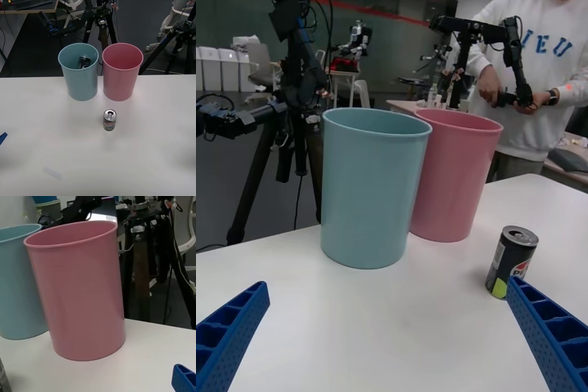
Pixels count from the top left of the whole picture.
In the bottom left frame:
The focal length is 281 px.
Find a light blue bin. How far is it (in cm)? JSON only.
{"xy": [5, 280], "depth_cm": 55.6}
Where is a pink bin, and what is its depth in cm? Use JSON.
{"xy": [80, 295], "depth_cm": 45.1}
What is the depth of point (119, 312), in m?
0.504
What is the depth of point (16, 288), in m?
0.566
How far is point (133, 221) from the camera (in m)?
0.904
